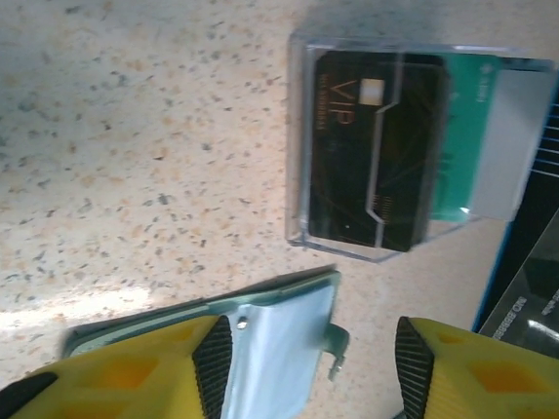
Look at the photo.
### How far past the fingertips, in the pointing direction, is the dark credit card at (357, 84)?
0.102 m

### Give the lateral move that would center the gripper on the dark credit card at (357, 84).
0.018 m right

### How should the TCP move vertically in its camera image, up or down, to point straight at the dark credit card at (357, 84)?
Up

